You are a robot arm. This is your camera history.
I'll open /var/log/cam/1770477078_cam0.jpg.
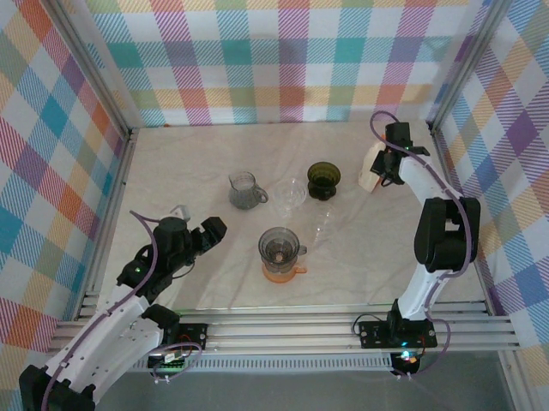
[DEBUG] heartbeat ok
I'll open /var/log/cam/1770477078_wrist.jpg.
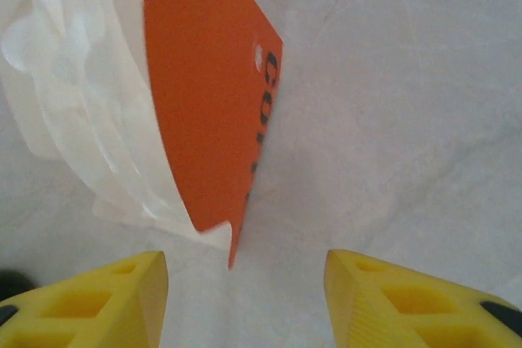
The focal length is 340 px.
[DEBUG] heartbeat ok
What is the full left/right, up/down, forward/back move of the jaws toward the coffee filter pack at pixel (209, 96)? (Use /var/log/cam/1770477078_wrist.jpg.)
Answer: To touch the coffee filter pack at pixel (209, 96), the robot must shift its gripper 0.4 inches to the left, 1.5 inches up and 1.4 inches forward.
